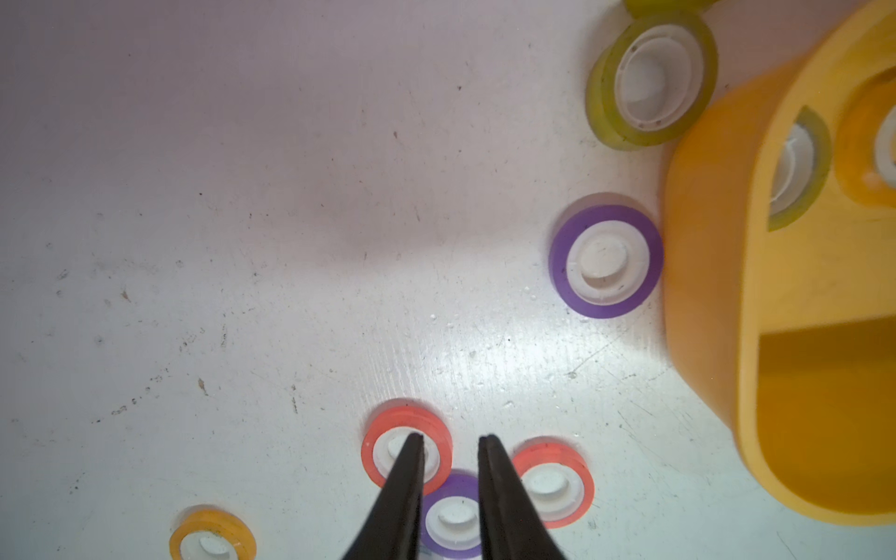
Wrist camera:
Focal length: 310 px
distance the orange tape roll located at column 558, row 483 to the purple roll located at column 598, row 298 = 11.3 cm
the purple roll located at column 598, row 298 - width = 5.5 cm
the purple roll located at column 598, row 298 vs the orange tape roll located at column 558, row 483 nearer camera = The purple roll
